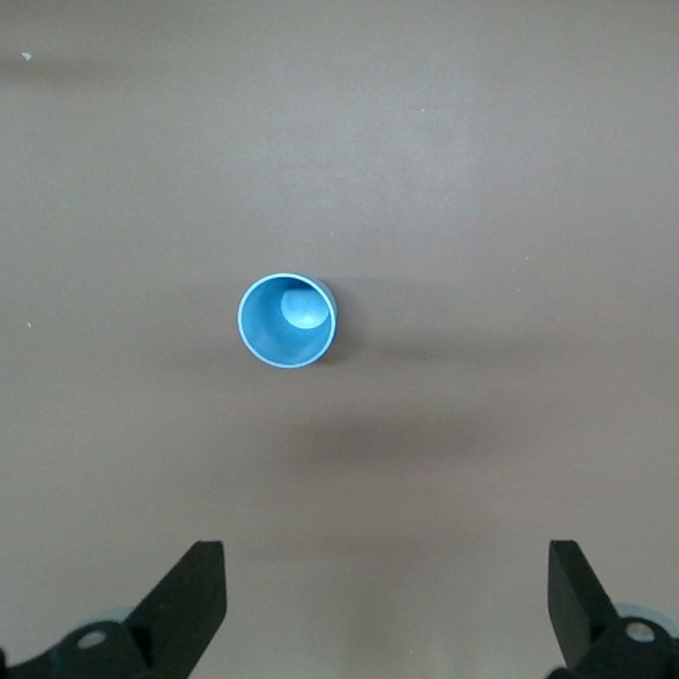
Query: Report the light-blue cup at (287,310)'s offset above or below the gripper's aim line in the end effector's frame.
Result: Up 6.3 cm
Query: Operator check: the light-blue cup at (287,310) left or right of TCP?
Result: Left
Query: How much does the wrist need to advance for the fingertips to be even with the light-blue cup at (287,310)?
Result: 38.7 cm
